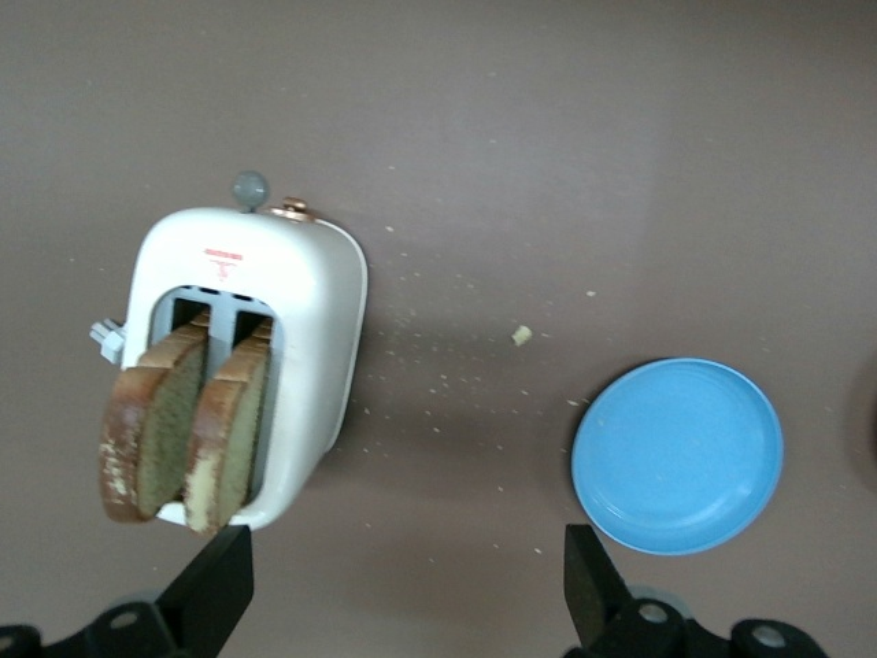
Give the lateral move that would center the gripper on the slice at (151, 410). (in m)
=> 0.150 m to the left.
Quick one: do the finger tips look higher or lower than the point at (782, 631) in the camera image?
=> Higher.
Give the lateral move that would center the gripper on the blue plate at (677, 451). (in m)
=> 0.241 m to the right.
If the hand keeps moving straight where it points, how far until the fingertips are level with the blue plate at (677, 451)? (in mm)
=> 350 mm.
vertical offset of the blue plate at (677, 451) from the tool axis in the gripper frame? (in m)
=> 0.083 m down.
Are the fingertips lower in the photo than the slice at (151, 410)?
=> Yes.
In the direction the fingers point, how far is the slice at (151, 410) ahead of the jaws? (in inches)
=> 5.0 in.
